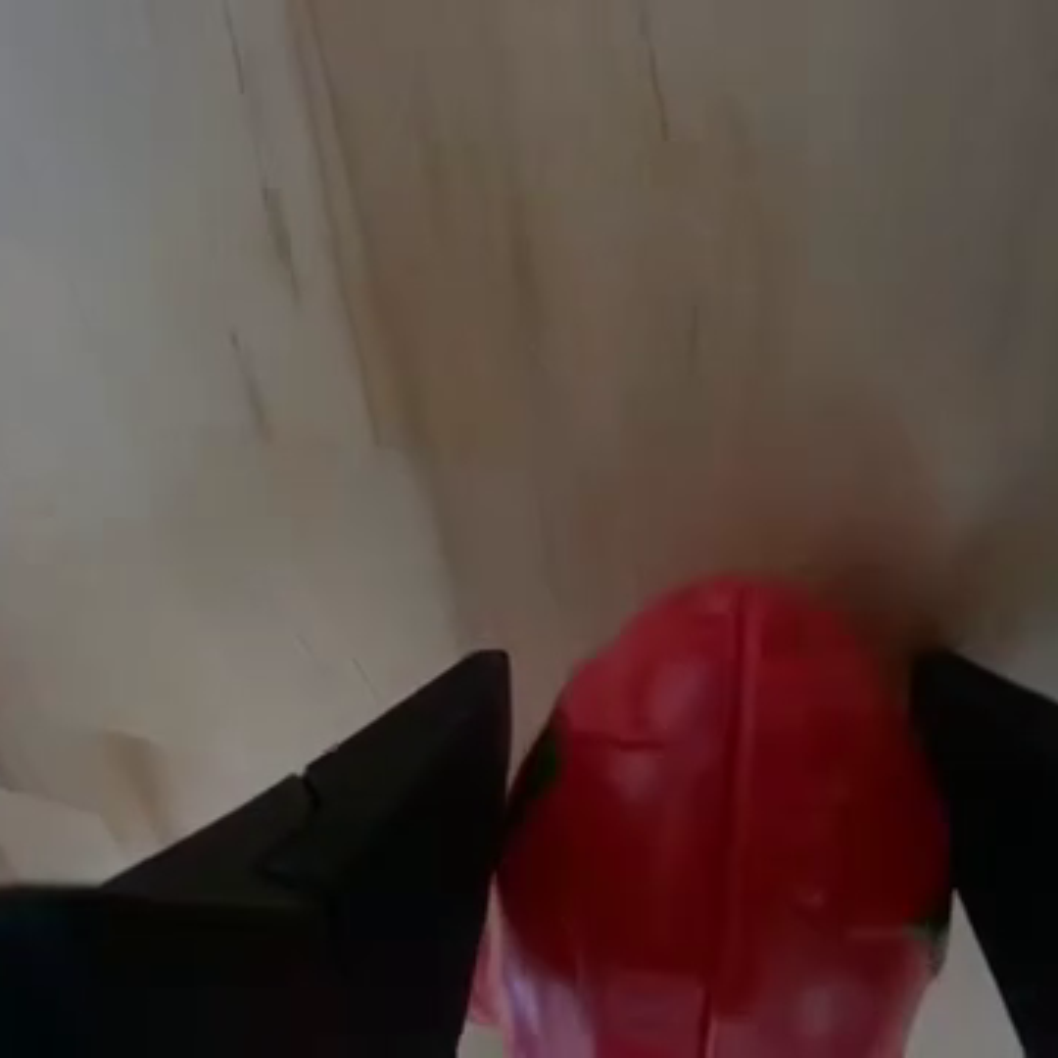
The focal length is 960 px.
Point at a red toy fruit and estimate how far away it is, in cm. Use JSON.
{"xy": [721, 880], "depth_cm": 8.2}
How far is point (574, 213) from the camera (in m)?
0.087
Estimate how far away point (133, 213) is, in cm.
10.2
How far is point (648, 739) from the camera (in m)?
0.086
